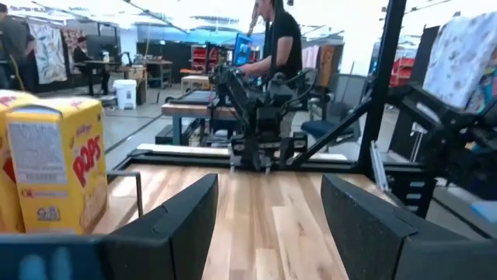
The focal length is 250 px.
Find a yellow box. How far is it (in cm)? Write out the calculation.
Pixel: (57, 171)
Edge pixels: (53, 98), (61, 230)
Apparent size = sqrt((61 - 53)^2 + (230 - 98)^2) = 132 px
Physical size: about 11.3 cm
Depth = focal length * physical size / apparent size = 250 * 11.3 / 132 = 21.4 cm
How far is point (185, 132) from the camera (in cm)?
228.3
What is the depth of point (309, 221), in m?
0.54
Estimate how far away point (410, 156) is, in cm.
344.0
